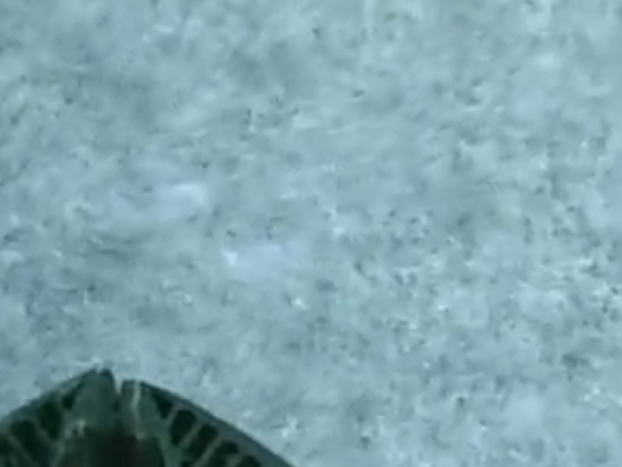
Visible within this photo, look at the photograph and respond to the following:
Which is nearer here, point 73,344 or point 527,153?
point 73,344

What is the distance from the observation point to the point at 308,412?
147 millimetres

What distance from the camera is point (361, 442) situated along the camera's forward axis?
0.487ft

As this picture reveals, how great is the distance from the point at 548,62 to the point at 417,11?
0.078ft

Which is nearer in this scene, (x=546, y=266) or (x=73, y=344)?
(x=73, y=344)

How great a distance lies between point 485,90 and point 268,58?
36 millimetres

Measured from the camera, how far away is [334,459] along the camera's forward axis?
147mm

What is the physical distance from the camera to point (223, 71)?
14.8 centimetres

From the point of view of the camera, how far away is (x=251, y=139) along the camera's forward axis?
5.83 inches

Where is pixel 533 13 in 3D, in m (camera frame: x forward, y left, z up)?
(0.163, -0.037, 0.036)

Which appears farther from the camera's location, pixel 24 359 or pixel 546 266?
pixel 546 266

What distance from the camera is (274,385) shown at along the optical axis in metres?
0.15

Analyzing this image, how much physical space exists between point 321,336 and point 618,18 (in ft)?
0.24

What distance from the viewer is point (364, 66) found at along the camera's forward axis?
154 mm

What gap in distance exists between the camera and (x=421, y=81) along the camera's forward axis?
0.16 m

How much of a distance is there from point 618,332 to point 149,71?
0.09 metres

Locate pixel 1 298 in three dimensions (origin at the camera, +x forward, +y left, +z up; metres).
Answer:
(0.136, 0.045, -0.010)

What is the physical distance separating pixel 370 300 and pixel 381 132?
0.03 m

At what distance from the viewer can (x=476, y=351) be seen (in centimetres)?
15.5

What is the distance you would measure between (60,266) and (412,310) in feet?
0.18

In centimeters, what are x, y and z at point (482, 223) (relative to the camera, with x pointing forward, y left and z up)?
(15.7, -2.7, 0.2)
